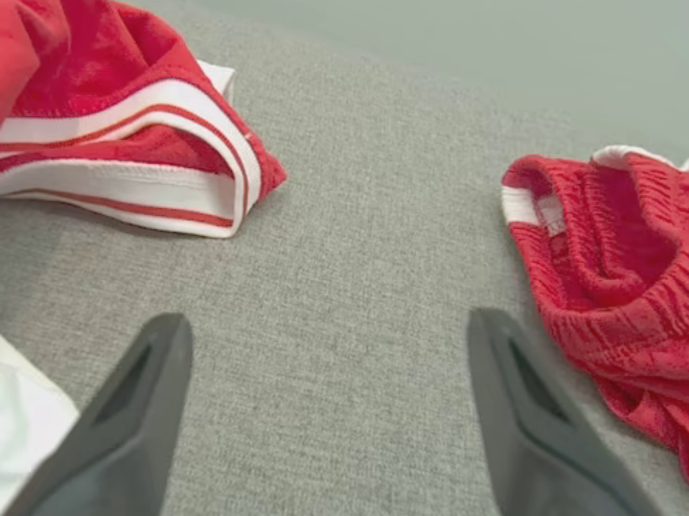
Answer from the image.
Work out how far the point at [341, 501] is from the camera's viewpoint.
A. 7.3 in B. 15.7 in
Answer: A
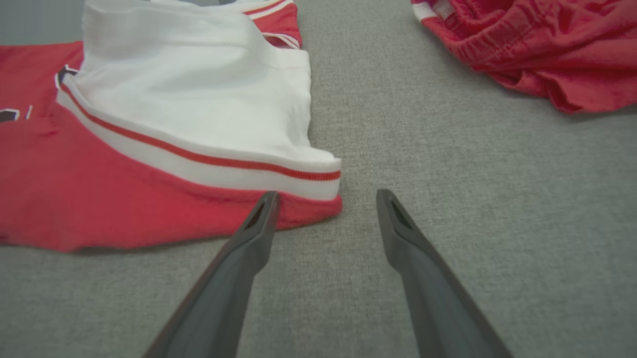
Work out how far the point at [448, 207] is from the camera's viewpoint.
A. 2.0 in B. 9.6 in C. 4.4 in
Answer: C
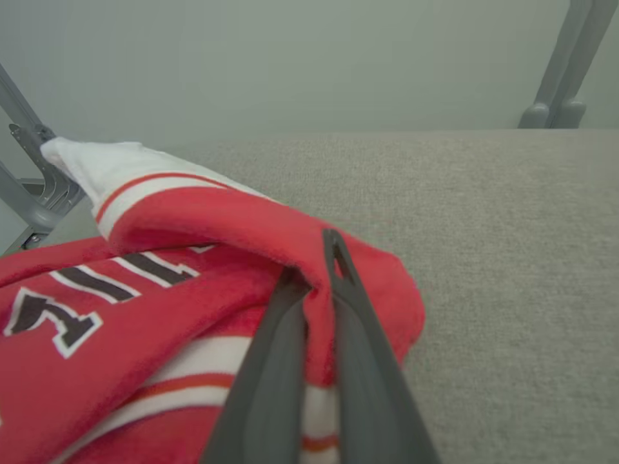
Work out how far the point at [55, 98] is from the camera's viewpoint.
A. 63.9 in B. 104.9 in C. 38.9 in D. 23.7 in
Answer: D
